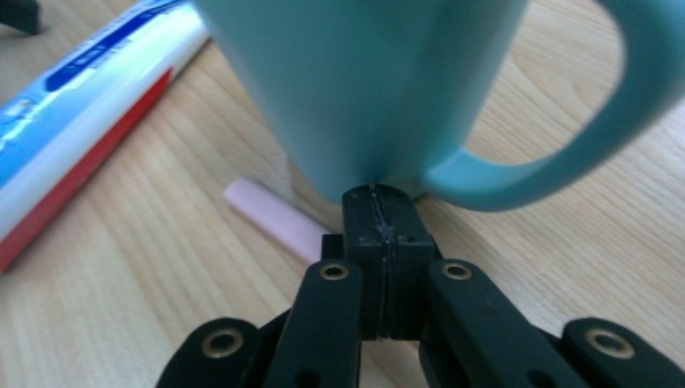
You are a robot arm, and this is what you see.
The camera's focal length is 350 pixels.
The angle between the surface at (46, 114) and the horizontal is 32 degrees.
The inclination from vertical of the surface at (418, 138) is 6 degrees.
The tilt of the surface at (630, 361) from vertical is 48 degrees.
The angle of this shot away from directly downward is 31 degrees.
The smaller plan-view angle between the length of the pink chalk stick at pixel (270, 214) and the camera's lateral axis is 38 degrees.
